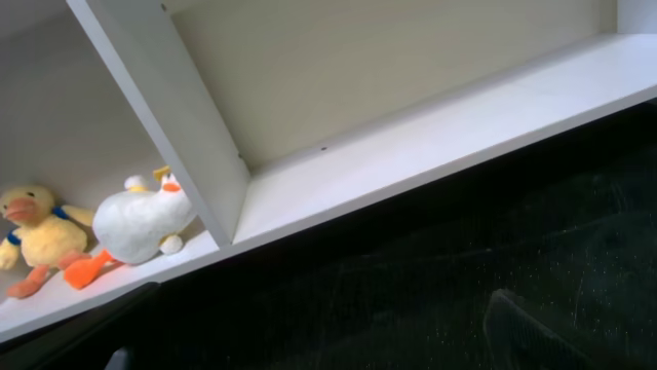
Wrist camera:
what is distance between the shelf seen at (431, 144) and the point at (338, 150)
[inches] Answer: 4.9 inches
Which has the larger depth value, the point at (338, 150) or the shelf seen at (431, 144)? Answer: the point at (338, 150)
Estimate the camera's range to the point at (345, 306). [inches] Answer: 12.9 inches
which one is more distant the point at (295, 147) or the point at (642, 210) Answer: the point at (295, 147)
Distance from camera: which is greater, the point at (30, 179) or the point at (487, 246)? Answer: the point at (30, 179)
